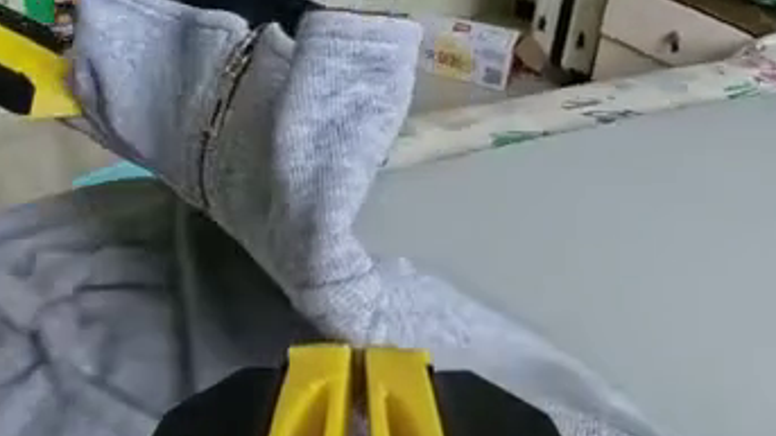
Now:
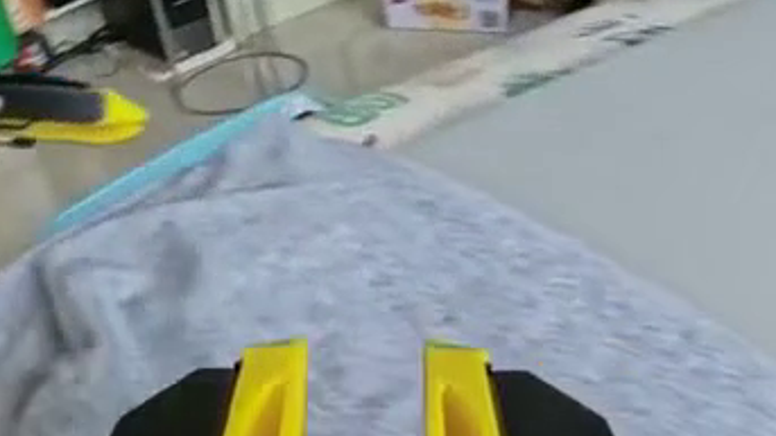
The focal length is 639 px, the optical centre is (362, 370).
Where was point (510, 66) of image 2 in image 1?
[501, 121]
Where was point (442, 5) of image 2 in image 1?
[452, 56]
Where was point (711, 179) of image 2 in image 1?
[637, 232]
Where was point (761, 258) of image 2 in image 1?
[660, 291]
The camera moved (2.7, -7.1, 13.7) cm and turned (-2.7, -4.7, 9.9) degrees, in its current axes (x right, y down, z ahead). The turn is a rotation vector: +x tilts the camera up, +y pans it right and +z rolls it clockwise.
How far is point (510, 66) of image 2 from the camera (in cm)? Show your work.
In image 1: (501, 121)
Lens distortion: too large to triangulate
Estimated depth ≈ 67.5 cm
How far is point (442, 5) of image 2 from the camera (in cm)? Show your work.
In image 1: (452, 56)
Lens distortion: too large to triangulate
Estimated depth ≈ 185.5 cm
